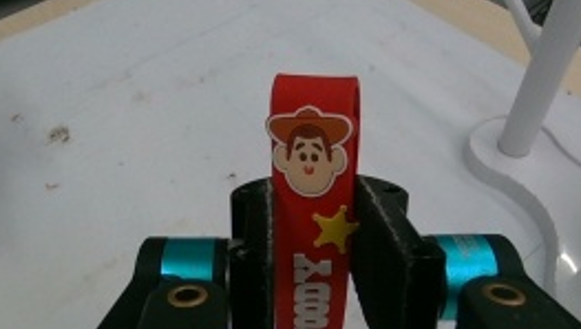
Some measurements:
Seen from the camera, the point at [257, 210] lies at a depth of 94 mm.
The z-distance from the camera to the point at [500, 20] is 462 mm.
Subtracting the depth of the point at [537, 296] from that of the point at [9, 272] gives 227 mm.
Measured point to point, the red keychain strap near [310, 210] and the point at [500, 20] are 423 mm apart.
The estimated depth of the red keychain strap near [310, 210] from the camera is 110 mm.
